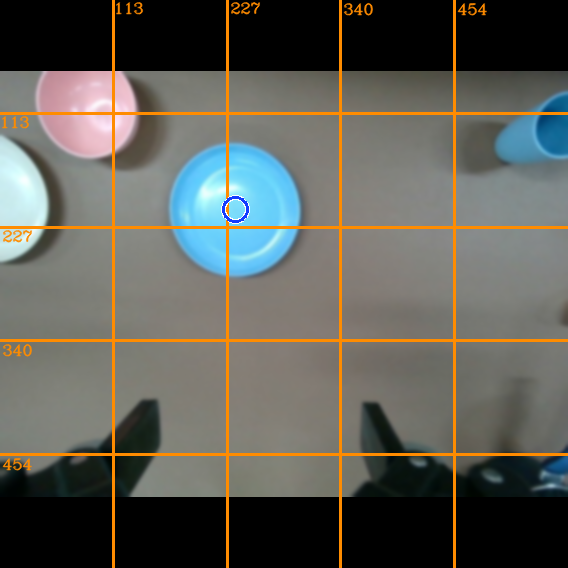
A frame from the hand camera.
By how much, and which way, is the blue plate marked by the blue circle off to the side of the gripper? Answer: Estimate: 6.5 centimeters to the left.
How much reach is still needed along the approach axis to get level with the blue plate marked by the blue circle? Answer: Approximately 39.3 centimeters.
